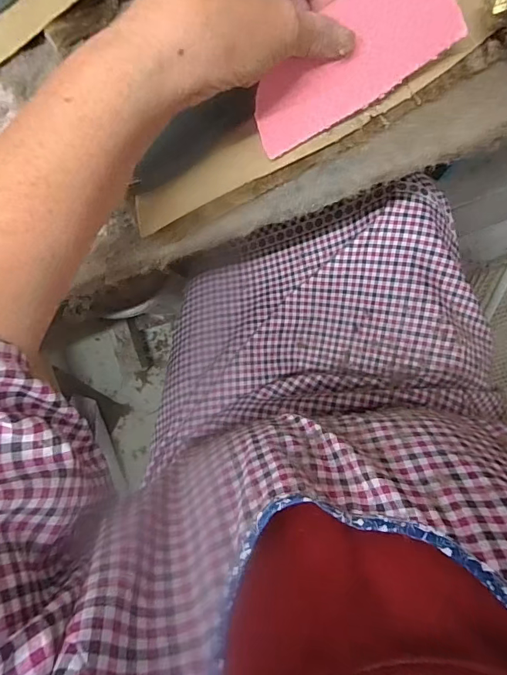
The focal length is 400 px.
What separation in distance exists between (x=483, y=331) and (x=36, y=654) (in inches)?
18.42

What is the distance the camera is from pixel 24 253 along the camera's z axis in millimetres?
180

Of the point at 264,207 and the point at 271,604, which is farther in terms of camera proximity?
the point at 264,207

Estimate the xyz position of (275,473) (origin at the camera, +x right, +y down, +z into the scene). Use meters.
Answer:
(0.014, 0.083, 0.250)

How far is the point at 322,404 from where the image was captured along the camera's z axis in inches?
16.40

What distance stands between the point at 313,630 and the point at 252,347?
312 millimetres

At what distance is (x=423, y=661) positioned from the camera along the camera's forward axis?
0.20 m

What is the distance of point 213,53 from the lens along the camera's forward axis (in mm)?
173

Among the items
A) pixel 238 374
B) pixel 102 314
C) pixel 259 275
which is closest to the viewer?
pixel 238 374

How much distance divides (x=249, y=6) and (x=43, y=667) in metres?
0.28

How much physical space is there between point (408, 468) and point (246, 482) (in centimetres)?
10.3

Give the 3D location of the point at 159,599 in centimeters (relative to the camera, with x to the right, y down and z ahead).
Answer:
(-4.6, 13.0, 20.7)

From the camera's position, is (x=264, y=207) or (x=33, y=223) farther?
(x=264, y=207)

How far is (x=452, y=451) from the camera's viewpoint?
0.25 meters

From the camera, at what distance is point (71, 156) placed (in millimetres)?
171

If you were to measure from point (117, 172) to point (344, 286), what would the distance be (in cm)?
33.3

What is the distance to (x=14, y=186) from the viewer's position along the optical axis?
0.17 metres

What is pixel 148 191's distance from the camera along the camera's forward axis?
0.931 ft

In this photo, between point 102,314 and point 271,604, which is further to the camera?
point 102,314

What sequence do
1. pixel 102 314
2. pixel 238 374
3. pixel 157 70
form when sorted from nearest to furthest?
pixel 157 70, pixel 238 374, pixel 102 314

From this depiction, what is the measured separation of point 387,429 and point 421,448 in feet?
0.09

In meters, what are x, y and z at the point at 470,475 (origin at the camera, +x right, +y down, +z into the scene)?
(0.130, 0.082, 0.238)

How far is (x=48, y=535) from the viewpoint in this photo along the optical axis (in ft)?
0.70
